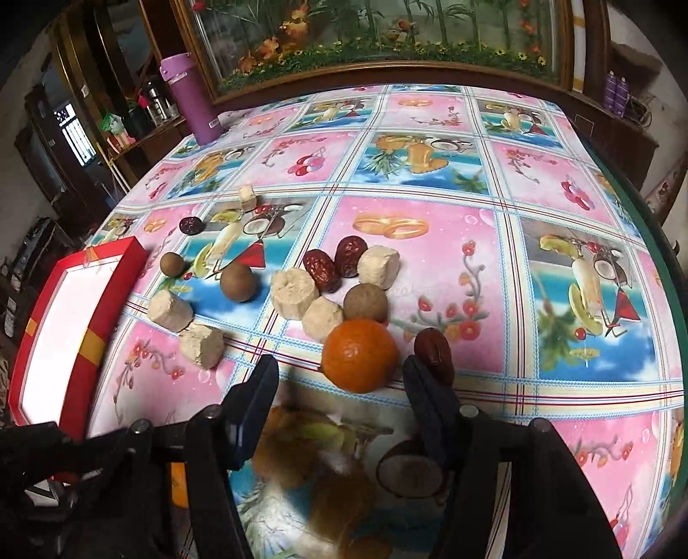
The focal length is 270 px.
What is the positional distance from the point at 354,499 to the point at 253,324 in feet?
0.377

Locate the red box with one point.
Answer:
(72,326)

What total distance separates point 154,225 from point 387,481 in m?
0.355

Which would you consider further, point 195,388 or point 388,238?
point 388,238

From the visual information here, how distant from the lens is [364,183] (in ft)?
0.718

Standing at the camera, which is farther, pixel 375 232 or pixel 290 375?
pixel 375 232

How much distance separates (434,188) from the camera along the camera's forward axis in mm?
200

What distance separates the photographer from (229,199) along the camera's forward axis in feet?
0.824

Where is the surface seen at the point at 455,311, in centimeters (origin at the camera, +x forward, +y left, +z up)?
(13.7, -6.3, -1.2)

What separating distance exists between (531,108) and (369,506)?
530 millimetres

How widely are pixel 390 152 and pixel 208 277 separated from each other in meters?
0.212

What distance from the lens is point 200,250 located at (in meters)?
0.213

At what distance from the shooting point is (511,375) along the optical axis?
0.362 ft

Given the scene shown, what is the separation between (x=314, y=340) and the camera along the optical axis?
5.66 inches

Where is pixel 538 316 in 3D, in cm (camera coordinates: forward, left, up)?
(12.3, -11.5, -1.5)

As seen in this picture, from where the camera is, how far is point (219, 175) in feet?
0.990

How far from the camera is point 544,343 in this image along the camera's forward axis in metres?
0.114

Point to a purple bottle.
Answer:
(191, 100)
